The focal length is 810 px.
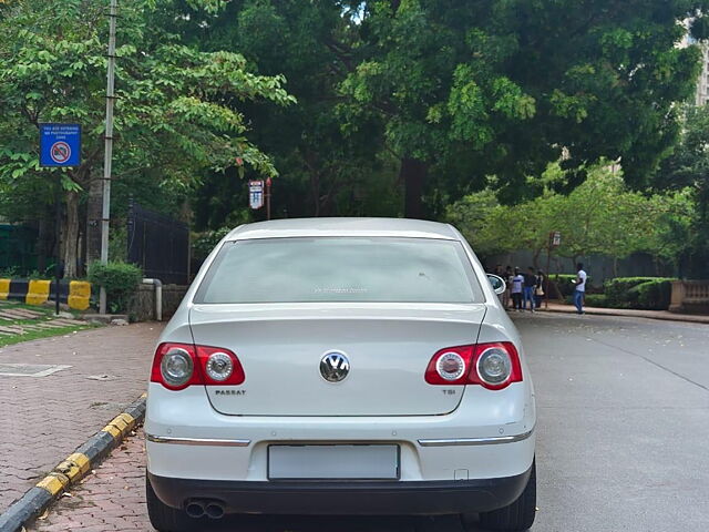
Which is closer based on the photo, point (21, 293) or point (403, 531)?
point (403, 531)

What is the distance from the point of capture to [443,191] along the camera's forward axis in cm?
2706

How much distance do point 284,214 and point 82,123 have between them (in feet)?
42.7

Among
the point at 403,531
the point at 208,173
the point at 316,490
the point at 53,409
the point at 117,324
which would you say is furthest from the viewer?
the point at 208,173

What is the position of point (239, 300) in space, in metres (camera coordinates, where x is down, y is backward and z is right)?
(0.17, -3.94, -0.56)

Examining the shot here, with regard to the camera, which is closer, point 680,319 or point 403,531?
point 403,531

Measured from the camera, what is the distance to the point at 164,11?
62.8ft

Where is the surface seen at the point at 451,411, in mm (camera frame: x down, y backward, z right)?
(622, -3447, 414)

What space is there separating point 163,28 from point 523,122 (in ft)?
29.2

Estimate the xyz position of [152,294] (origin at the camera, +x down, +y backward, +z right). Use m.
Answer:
(0.55, -15.86, -3.97)

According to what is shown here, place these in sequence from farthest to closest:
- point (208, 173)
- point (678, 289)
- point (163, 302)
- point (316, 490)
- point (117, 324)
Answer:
point (678, 289), point (208, 173), point (163, 302), point (117, 324), point (316, 490)

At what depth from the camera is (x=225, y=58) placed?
52.4 ft

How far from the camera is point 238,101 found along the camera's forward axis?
20.4m

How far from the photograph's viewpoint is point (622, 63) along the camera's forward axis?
16312mm

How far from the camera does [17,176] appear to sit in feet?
44.9

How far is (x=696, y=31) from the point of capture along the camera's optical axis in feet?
57.1

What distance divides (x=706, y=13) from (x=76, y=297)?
46.5ft

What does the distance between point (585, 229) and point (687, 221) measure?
10.2 metres

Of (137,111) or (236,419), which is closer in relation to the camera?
(236,419)

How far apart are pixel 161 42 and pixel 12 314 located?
24.0ft

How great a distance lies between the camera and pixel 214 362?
351cm

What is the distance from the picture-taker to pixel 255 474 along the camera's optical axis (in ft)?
11.2

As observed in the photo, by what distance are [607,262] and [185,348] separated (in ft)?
156
